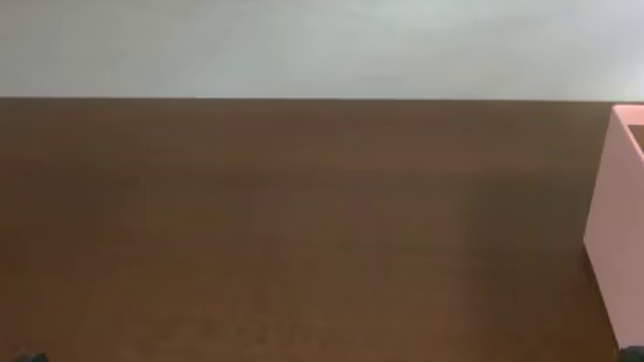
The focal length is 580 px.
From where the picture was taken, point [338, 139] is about 0.553 m away.
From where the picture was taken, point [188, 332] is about 0.344 m away.
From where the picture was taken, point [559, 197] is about 0.446 m away.
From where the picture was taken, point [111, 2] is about 0.627 m away.
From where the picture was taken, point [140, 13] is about 0.628 m away.
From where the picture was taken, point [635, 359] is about 0.087 m away.
